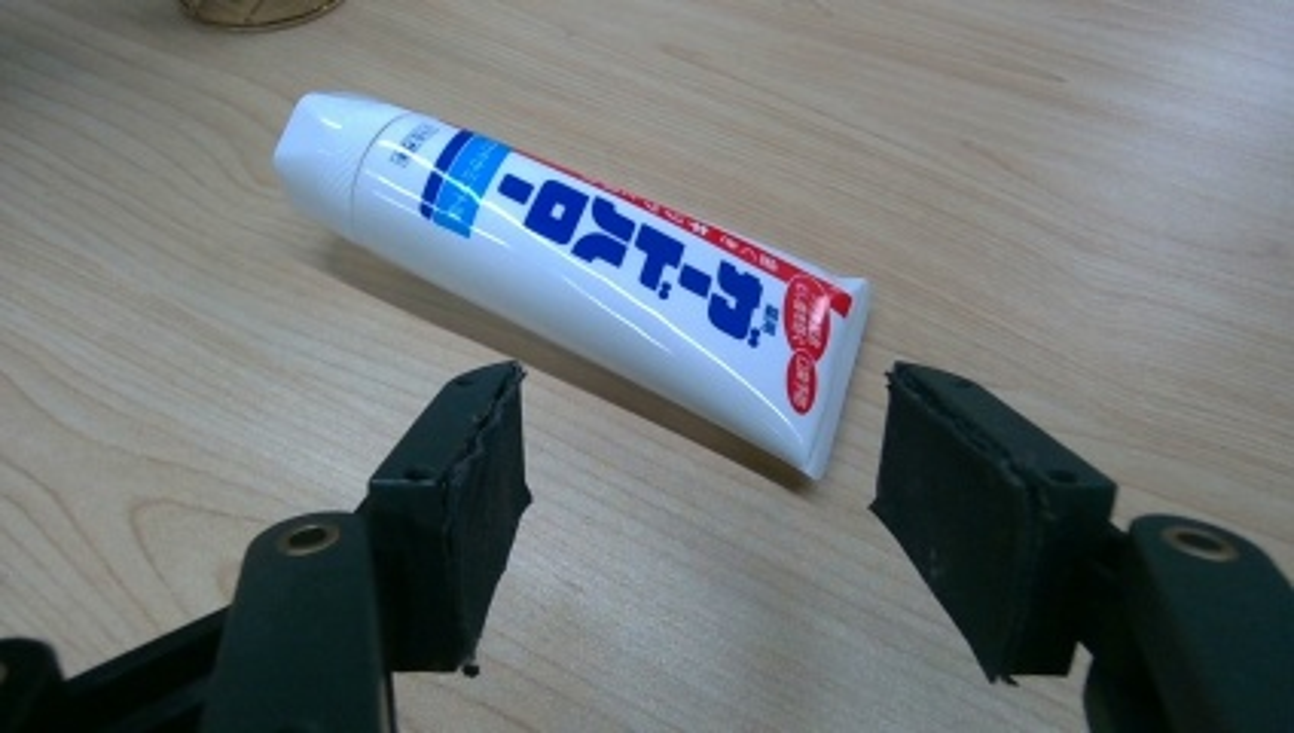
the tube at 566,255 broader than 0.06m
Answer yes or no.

No

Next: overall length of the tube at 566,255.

0.153m

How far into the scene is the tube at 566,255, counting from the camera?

0.155m

